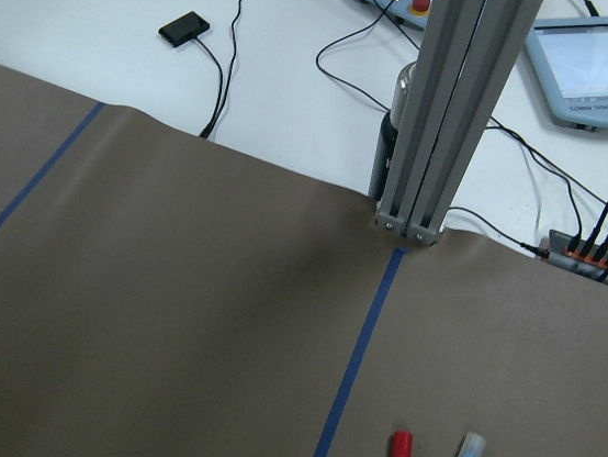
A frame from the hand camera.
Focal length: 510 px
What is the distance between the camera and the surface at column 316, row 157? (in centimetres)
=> About 72.1 cm
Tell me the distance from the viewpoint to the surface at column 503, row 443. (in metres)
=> About 0.433 m
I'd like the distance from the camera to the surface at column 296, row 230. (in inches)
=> About 21.3 in
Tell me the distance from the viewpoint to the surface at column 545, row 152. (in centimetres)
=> About 72.3 cm
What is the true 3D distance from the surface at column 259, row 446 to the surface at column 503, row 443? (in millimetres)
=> About 208 mm
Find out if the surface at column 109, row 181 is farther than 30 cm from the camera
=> Yes
